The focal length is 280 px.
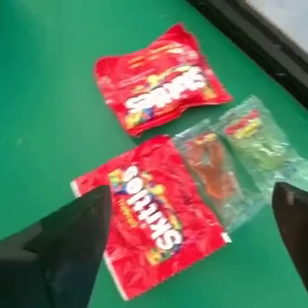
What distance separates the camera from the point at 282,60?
18.5cm

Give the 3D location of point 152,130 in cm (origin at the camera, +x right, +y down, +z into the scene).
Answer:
(-0.1, -1.6, 19.2)

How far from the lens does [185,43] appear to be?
194 mm

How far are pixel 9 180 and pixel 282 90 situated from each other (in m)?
0.201

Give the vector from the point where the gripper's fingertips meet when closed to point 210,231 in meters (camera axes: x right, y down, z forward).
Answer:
(0.020, 0.029, 0.060)

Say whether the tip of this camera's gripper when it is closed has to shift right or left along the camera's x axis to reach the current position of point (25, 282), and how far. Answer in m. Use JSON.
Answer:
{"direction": "left", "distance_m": 0.039}

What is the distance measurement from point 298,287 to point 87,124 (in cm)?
17.4

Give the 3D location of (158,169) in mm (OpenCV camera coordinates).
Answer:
(3, 10, 181)

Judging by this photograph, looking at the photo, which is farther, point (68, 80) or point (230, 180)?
point (68, 80)

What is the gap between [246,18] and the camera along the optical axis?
19.6cm

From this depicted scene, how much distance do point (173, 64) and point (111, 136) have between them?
65mm

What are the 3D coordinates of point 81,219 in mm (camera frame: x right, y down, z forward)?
(-20, 18, 79)

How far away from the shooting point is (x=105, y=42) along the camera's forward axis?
0.213 meters

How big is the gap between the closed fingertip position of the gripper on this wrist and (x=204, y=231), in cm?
6.9

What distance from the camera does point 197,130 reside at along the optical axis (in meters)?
0.183

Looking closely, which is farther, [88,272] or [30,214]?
[30,214]

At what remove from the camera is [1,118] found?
20.5cm

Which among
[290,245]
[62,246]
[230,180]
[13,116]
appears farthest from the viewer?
[13,116]

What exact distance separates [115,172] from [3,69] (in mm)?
120

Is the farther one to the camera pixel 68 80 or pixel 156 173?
pixel 68 80

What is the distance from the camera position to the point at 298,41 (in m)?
0.187

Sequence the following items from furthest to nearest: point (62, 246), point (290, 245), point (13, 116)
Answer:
point (13, 116) → point (290, 245) → point (62, 246)

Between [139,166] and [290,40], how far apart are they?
0.441ft

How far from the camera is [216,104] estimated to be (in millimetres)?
193

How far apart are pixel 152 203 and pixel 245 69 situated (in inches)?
4.58

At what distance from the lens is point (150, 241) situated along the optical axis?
171 mm

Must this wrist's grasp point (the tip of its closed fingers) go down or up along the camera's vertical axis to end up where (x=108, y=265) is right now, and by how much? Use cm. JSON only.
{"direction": "down", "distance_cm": 5.0}
